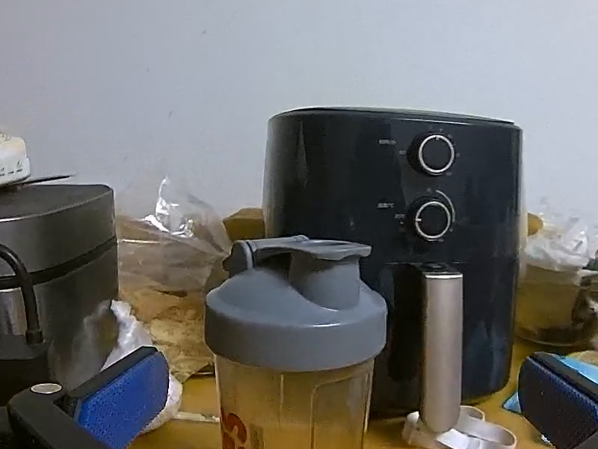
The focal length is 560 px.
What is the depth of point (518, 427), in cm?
49.7
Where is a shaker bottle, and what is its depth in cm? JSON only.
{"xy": [294, 324], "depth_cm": 24.7}
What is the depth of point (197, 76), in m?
0.857
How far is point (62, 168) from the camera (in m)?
0.830
